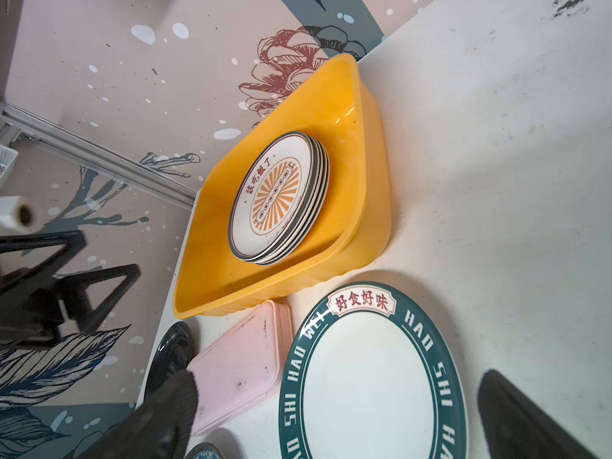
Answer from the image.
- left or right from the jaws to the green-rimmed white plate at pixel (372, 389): Right
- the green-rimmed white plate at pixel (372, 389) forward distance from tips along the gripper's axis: 0.091 meters
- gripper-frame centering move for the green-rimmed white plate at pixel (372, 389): Right by 0.031 meters, then down by 0.136 meters
